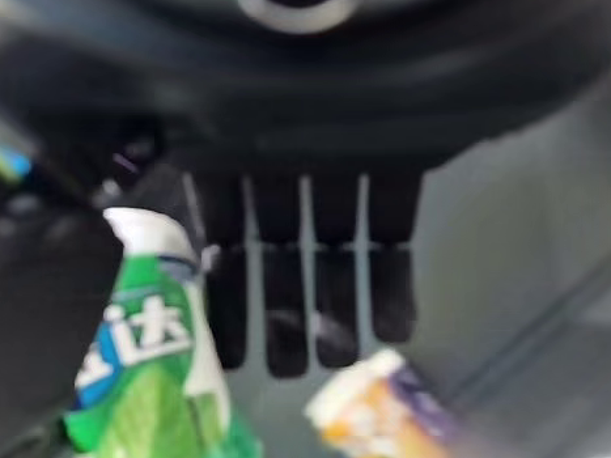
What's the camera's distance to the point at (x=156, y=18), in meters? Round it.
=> 0.05
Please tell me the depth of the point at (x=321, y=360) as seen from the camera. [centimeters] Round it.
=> 11
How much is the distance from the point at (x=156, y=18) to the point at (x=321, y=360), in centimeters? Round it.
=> 9
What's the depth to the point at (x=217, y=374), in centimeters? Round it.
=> 10
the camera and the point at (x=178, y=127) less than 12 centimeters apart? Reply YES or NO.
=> YES.
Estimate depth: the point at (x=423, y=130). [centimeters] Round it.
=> 6
